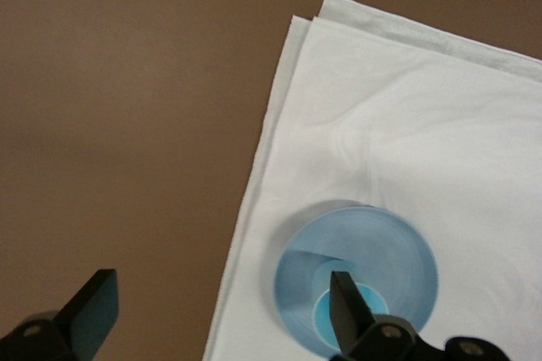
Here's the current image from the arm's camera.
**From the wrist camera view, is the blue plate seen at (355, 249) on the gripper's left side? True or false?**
False

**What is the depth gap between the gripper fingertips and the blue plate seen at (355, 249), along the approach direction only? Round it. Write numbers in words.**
Twenty-seven centimetres

